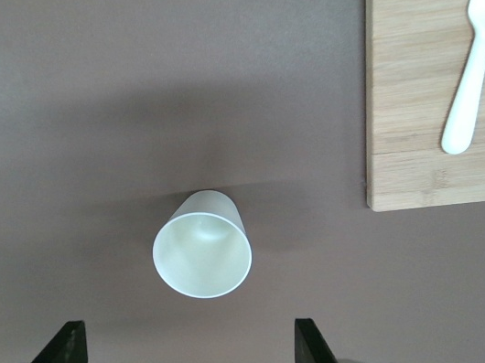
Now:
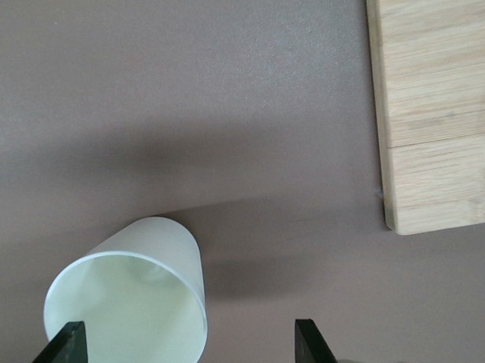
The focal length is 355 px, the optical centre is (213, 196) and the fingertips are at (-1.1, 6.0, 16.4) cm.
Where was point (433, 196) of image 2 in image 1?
[398, 187]
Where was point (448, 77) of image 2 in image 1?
[414, 110]
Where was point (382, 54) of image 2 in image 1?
[373, 92]
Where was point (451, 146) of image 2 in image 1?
[412, 155]
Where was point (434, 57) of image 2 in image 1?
[405, 97]
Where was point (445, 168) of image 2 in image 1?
[407, 169]
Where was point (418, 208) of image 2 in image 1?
[388, 195]
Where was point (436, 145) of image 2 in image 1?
[402, 154]
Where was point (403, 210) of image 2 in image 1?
[378, 195]
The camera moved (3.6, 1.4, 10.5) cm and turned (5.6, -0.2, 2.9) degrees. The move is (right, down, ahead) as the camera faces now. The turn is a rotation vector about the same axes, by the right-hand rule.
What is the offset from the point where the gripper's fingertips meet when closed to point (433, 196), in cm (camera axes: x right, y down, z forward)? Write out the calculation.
Match in image 1: (398, 187)
Lens distortion: small
With the camera's turn undone = (398, 187) rotated by (-5.6, 0.2, -2.9) degrees = (400, 212)
Shift in x = 400 - 433 = -33 px
Pixels from centre = 400 - 213 = 187 px
Depth = (focal length × move right - pixels from centre × move ahead) / shift = (355 × 3.6 - 187 × 10.5) / (-33) = (1278 - 1963.5) / (-33) = -685.5 / (-33) = 20.8 cm
Right of the camera = (x - centre x) × depth / focal length = (433 - 213) × 20.8 / 355 = 12.9 cm
Down from the camera = (y - centre y) × depth / focal length = (196 - 196) × 20.8 / 355 = 0.0 cm
From the fingertips = (right, down, depth) - fingertips = (12.9, 0.0, 20.8) - (-1.1, 6.0, 16.4) = (14.0, -6.0, 4.4) cm
Between the fingers? no
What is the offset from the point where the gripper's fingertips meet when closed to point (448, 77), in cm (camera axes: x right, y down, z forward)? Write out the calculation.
Match in image 1: (414, 110)
Lens distortion: small
With the camera's turn undone = (414, 110) rotated by (-5.6, 0.2, -2.9) degrees = (408, 136)
Shift in y = 136 - 77 = 59 px
Pixels from centre = 136 - 196 = -60 px
Depth = (focal length × move down - pixels from centre × move ahead) / shift = (355 × 1.4 - (-60) × 10.5) / 59 = (497 - (-630)) / 59 = 1127 / 59 = 19.1 cm
Right of the camera ≈ 12.8 cm
Down from the camera ≈ -6.5 cm
From the fingertips = (right, down, depth) - fingertips = (12.8, -6.5, 19.1) - (-1.1, 6.0, 16.4) = (13.9, -12.5, 2.7) cm
Between the fingers? no
